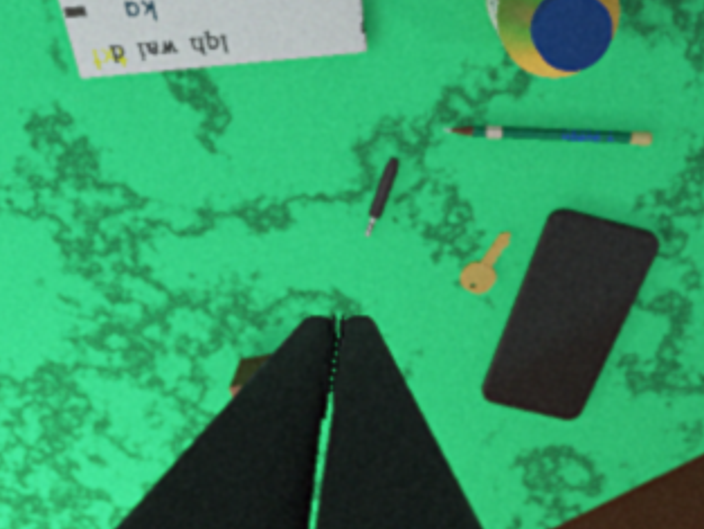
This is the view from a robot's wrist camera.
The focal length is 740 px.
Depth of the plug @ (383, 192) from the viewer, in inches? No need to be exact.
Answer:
about 17 in
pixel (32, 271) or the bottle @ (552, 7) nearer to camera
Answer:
the bottle @ (552, 7)
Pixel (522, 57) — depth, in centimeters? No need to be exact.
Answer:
about 31 cm
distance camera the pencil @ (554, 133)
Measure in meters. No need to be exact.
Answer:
about 0.40 m
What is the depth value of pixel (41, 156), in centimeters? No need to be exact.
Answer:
about 44 cm
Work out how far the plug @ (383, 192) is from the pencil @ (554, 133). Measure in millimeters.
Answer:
about 102 mm
